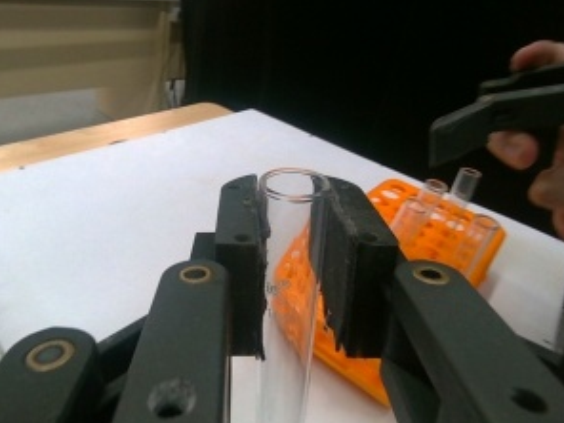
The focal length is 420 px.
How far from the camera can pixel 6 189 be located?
0.39 metres

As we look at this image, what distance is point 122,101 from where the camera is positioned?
6.573ft

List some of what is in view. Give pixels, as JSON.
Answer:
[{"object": "clear tube", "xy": [284, 292]}]

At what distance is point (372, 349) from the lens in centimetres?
8.7

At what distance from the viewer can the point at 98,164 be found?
1.515 feet

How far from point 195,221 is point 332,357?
195mm

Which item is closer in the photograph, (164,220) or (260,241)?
(260,241)

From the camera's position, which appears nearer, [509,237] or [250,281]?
[250,281]

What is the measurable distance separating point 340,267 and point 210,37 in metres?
1.54

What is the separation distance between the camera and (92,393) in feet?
0.18

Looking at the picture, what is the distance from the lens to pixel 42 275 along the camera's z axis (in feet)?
1.00

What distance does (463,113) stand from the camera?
234mm

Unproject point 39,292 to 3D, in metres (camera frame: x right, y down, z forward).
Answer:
(-0.179, 0.060, 0.290)

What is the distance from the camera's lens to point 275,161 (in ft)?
1.83

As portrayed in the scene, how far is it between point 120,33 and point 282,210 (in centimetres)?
185.3

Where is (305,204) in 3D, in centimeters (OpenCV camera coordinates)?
(0.5, -0.2, 9.3)

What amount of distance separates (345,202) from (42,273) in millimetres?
295

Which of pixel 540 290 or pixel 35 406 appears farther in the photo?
pixel 540 290
